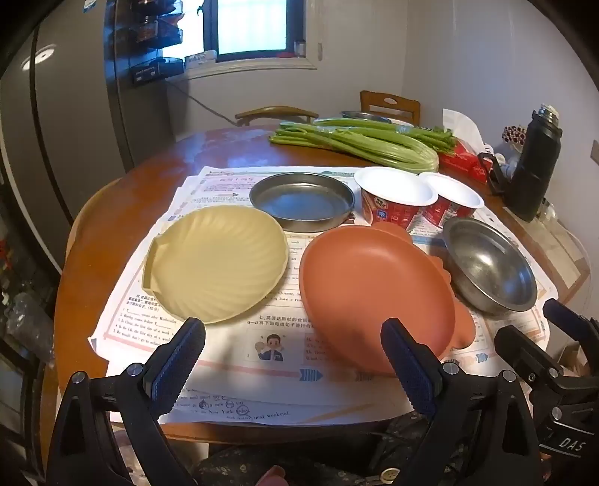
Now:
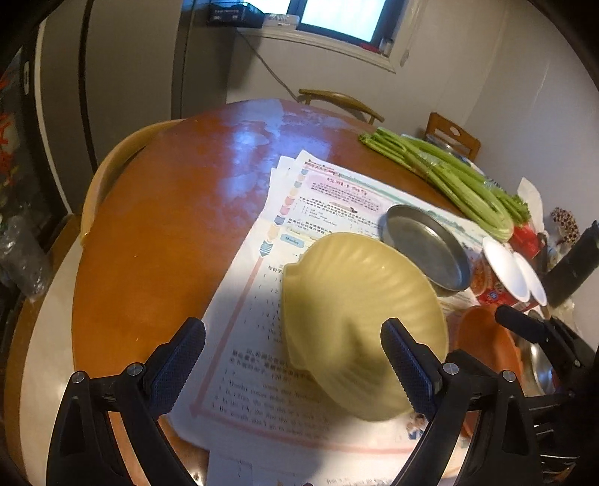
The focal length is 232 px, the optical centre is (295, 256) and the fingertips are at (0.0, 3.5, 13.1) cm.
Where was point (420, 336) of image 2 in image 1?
[262, 261]
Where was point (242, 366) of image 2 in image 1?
[132, 305]
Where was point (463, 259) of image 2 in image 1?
[348, 195]
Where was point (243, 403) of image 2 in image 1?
[129, 326]
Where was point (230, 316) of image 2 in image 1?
[130, 281]
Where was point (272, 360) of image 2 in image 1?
[149, 299]
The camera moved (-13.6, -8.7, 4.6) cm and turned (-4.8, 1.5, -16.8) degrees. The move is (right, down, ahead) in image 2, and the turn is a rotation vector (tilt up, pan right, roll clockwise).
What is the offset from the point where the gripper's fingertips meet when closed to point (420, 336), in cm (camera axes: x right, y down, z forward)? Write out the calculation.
Match in image 1: (262, 261)
Lens distortion: too large to triangulate
Estimated depth ≈ 16.6 cm
Right of the camera ≈ 10.5 cm
Down from the camera ≈ 6.8 cm
Offset = (right, down, depth) - fingertips = (10.5, 6.8, 16.6) - (0.0, 3.5, 13.1) = (10.5, 3.3, 3.5) cm
Would the fingertips close on that exact spot? no
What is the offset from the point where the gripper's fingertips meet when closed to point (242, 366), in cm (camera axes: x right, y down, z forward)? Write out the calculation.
Match in image 1: (132, 305)
Lens distortion: too large to triangulate
Estimated depth ≈ 13.4 cm
Right of the camera ≈ -3.4 cm
Down from the camera ≈ 7.1 cm
Offset = (right, down, depth) - fingertips = (-3.4, 7.1, 13.4) - (0.0, 3.5, 13.1) = (-3.4, 3.6, 0.3) cm
Would the fingertips close on that exact spot? no
